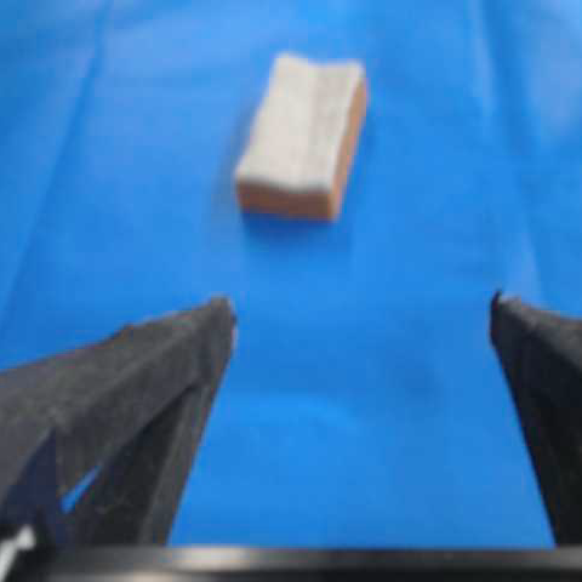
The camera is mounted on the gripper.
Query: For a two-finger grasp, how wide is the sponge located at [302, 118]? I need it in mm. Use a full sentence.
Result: The width across the sponge located at [302, 118] works out to 65 millimetres.
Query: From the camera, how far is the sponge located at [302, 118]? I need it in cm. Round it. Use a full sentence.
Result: The sponge located at [302, 118] has a depth from the camera of 44 centimetres.
